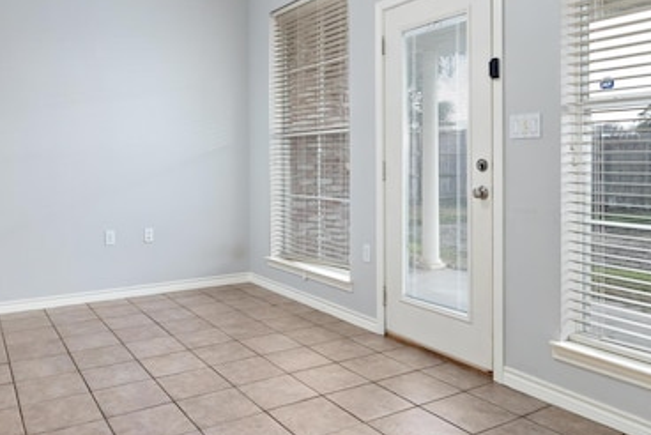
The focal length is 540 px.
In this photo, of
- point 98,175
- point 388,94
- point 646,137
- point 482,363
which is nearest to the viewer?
point 646,137

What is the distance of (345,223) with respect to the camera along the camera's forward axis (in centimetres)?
399

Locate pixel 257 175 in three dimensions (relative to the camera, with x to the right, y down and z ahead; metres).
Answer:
(-0.63, -0.39, 4.90)

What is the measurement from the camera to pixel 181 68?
4.56 metres

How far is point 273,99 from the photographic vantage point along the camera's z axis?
4.64 m

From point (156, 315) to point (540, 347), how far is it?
2570 mm

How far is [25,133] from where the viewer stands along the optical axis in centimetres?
389

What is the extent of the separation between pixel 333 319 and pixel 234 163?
5.89ft

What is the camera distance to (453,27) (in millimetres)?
2994

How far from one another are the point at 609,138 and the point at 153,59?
347cm

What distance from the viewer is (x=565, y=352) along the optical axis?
2519mm

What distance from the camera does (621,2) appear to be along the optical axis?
2323mm

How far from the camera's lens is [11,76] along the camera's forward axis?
3.80 m

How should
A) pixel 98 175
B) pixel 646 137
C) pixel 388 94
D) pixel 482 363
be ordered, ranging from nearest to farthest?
pixel 646 137, pixel 482 363, pixel 388 94, pixel 98 175

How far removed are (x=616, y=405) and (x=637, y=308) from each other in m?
0.41

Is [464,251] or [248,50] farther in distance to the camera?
[248,50]

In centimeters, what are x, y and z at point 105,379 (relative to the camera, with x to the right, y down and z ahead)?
(-114, 83, 278)

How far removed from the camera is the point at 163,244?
180 inches

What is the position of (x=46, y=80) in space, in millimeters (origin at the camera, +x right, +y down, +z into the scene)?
(-2131, -1048, 3942)

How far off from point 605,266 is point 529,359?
0.58 m

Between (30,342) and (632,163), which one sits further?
(30,342)

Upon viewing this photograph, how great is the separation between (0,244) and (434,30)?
3.34 metres

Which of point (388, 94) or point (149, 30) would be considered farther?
point (149, 30)
